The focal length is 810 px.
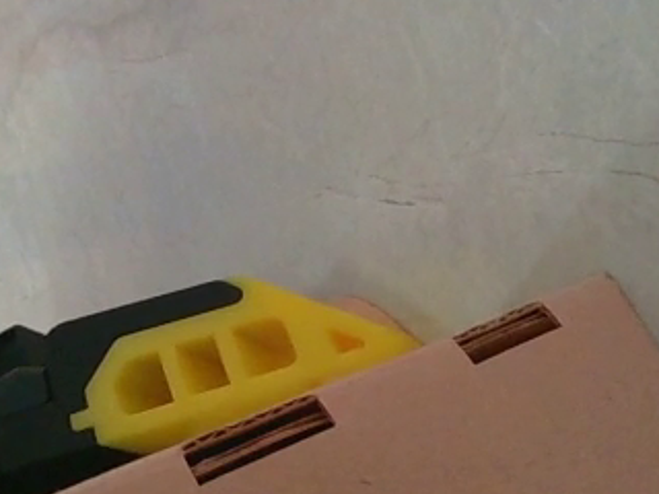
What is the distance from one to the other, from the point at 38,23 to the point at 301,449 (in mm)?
250

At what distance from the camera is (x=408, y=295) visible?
17.9cm

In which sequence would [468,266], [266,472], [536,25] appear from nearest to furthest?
[266,472]
[536,25]
[468,266]

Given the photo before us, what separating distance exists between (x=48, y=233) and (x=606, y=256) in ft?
0.839

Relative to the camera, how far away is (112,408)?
14.3 cm

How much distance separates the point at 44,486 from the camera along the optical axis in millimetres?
144

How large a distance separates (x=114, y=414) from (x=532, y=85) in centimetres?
9.4

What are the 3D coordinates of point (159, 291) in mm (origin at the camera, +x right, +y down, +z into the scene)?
(-57, 15, 269)

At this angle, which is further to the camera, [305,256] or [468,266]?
[305,256]

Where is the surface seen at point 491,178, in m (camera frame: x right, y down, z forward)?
(0.030, -0.013, 0.156)

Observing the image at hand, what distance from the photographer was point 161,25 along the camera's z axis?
0.758 feet

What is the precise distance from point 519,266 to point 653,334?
0.088ft

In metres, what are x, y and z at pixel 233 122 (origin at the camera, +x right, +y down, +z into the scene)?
(-0.026, -0.033, 0.214)

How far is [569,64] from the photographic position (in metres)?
0.139

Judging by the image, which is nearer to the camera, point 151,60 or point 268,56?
point 268,56

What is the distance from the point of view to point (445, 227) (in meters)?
0.167

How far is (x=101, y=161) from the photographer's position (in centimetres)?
28.1

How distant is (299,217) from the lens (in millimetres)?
202

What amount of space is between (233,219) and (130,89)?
0.063 metres

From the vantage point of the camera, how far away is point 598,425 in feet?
0.394

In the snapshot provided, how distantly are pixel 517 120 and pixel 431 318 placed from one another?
47mm

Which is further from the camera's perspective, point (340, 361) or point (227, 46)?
point (227, 46)

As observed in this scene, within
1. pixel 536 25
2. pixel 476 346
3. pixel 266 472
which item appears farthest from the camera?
pixel 536 25
